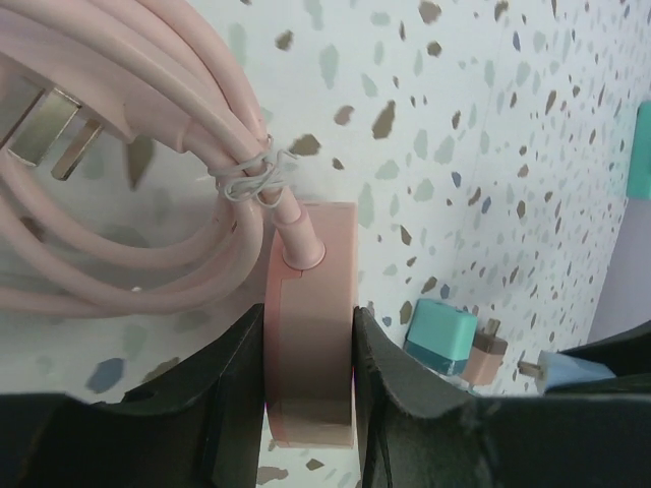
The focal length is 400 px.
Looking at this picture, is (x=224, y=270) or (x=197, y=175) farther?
(x=197, y=175)

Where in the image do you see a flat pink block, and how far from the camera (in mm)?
(310, 255), 121 mm

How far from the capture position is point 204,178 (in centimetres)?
16.7

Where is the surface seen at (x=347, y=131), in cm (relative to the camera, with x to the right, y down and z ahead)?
(0.8, -6.2, 21.2)

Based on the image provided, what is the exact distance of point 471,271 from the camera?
0.344 metres

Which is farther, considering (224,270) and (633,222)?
(633,222)

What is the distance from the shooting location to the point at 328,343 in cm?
12.1

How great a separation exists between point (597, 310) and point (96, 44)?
826 mm

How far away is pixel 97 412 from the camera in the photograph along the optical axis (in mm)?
39

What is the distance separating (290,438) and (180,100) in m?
0.111

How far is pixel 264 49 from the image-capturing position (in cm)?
17.0

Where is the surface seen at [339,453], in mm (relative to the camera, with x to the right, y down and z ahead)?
(5, 148, 281)

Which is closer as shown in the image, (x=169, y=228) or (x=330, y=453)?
(x=169, y=228)

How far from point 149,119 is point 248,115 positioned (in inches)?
0.89

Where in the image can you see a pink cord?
(120, 250)

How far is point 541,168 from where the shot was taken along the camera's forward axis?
389 millimetres

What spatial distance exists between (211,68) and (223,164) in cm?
2.2

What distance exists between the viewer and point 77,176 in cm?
13.6

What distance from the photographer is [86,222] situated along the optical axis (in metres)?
0.141
